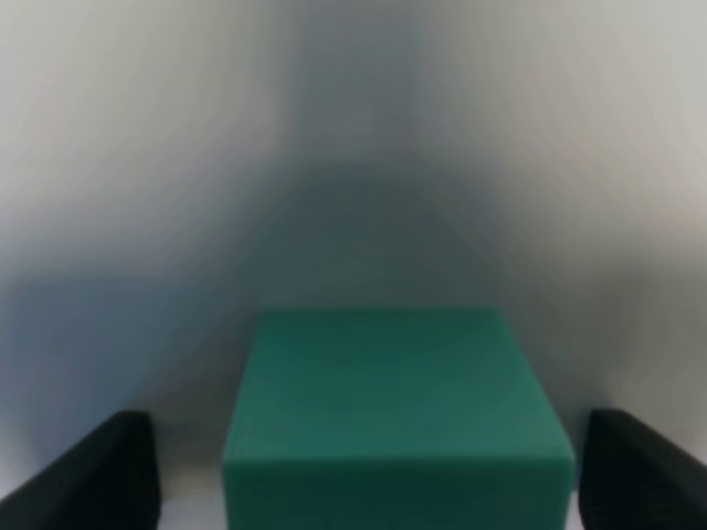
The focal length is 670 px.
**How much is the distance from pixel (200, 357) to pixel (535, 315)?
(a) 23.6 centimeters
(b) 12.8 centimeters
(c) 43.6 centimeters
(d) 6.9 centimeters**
d

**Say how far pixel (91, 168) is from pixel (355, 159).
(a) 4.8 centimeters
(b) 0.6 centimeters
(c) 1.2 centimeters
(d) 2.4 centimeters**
a

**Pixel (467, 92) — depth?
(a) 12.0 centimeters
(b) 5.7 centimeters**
a

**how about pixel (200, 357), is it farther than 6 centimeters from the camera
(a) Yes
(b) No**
a

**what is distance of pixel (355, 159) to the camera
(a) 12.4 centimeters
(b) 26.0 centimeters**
a

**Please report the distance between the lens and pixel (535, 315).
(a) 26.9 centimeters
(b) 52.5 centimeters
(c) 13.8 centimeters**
c

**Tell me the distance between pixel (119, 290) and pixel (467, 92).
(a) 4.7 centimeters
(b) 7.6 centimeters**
b

